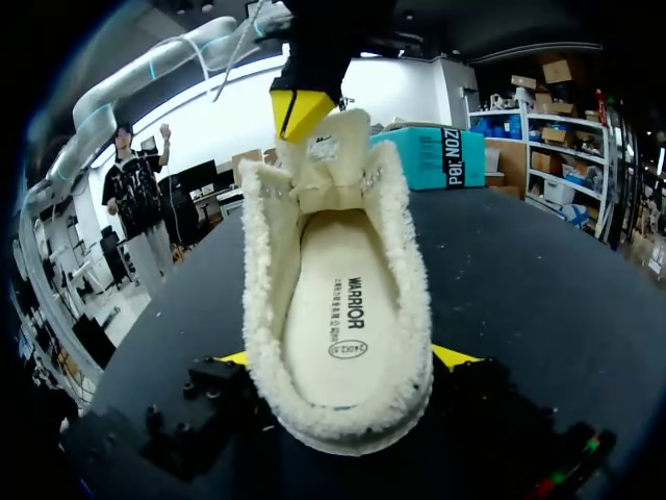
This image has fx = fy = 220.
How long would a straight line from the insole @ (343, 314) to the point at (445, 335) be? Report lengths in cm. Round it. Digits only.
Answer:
6
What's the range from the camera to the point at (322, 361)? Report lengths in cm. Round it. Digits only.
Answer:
8
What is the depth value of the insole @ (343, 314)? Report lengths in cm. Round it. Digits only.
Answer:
11
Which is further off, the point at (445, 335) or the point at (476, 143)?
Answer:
point at (476, 143)
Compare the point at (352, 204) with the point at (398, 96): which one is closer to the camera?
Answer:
point at (352, 204)
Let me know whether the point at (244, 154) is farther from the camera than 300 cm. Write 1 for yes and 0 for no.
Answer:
0
